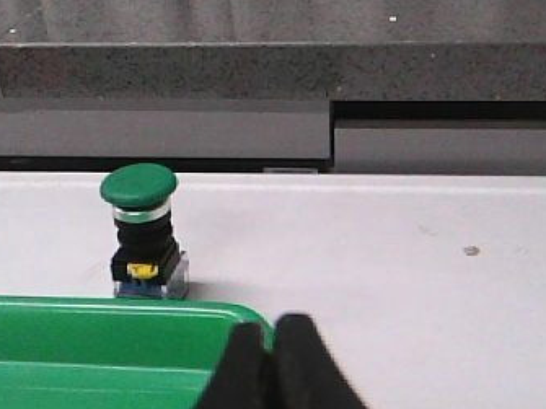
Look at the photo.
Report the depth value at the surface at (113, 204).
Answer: 0.39 m
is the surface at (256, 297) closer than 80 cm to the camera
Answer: yep
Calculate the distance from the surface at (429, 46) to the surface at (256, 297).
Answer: 0.19 m
